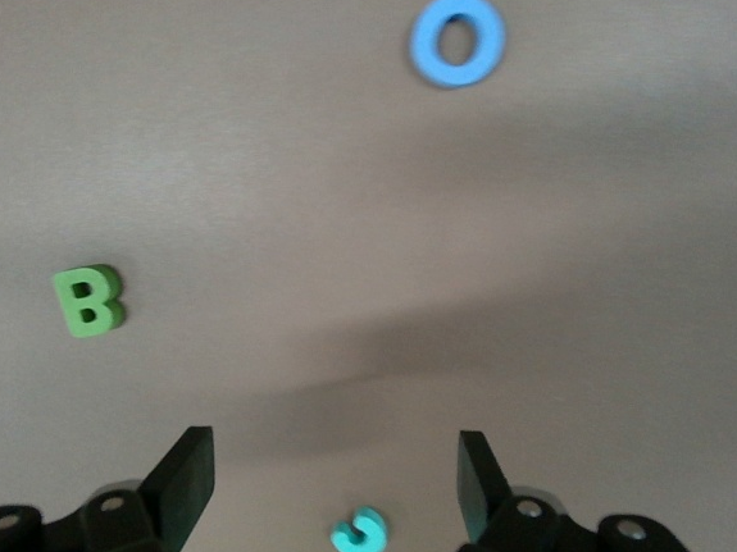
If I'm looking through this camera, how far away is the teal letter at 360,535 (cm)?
24.8
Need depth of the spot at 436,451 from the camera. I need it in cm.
23.8
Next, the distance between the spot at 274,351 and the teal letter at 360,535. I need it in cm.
10.5
